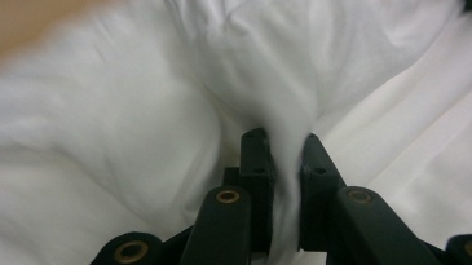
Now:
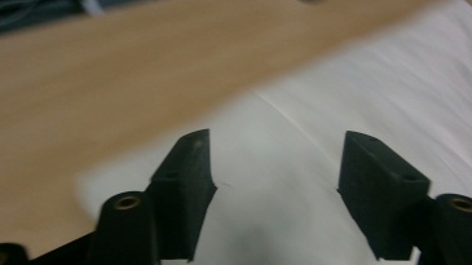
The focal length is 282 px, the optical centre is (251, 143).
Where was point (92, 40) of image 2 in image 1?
out of view
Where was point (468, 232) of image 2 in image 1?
on the gripper
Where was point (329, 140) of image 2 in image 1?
hidden
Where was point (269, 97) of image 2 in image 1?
hidden
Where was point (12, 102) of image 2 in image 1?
out of view
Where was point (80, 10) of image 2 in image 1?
out of view
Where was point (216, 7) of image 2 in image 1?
out of view
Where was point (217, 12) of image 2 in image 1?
out of view
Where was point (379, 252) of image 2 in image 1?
on the gripper
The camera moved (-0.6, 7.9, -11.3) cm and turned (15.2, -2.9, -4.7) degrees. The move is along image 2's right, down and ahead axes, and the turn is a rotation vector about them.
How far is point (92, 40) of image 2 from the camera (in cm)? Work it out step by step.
In image 1: out of view, so can't triangulate
Depth by eye: about 30.7 cm
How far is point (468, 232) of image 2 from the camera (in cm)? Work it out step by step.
In image 1: it moves with the camera, so can't triangulate
Depth by eye: about 5.9 cm
